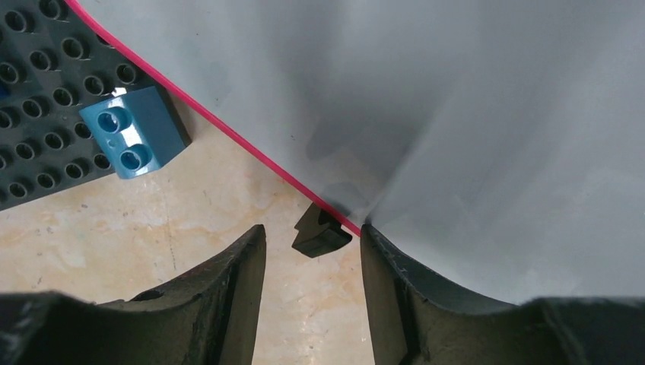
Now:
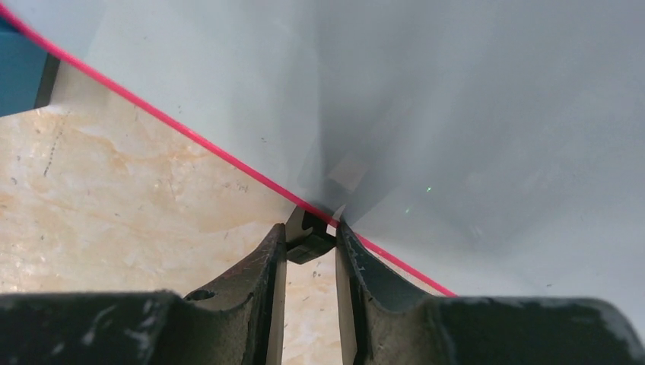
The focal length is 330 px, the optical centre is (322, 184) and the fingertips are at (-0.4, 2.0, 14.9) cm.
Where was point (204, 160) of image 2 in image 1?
[272, 209]
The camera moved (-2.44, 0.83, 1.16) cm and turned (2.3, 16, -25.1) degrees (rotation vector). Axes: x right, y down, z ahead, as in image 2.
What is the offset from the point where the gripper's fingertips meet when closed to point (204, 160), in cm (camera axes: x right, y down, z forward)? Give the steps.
In image 1: (272, 209)
Lens distortion: small
Without the rotation = (272, 209) rotated by (-2.3, -16, 25.1) degrees = (164, 178)
Parallax in x = 164 − 204 = -40 px
Pixels from centre = 164 − 322 = -158 px
Depth = (focal length × move right − pixels from centre × move ahead) ÷ parallax = (330 × (-2.44) − (-158) × 1.16) ÷ (-40) = (-805.2 − (-183.28)) ÷ (-40) = -621.92 ÷ (-40) = 15.5 cm
Right of the camera = (x − centre x) × depth ÷ focal length = (204 − 322) × 15.5 ÷ 330 = -5.5 cm
Down from the camera = (y − centre y) × depth ÷ focal length = (160 − 184) × 15.5 ÷ 330 = -1.1 cm
Offset = (right, down, depth) − fingertips = (-5.5, -1.1, 15.5) − (-0.4, 2.0, 14.9) = (-5.1, -3.1, 0.6) cm
Between the fingers? no
